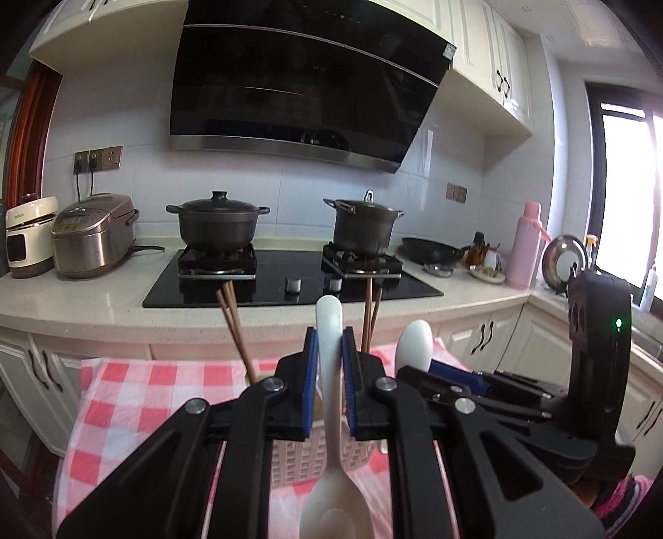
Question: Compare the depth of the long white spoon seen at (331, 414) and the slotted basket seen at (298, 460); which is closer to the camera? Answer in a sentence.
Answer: The long white spoon is in front.

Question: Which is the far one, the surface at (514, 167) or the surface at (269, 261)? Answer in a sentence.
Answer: My answer is the surface at (514, 167).

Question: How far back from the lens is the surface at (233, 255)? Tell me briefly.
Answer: Approximately 0.654 m.

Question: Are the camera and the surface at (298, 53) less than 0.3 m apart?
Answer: No

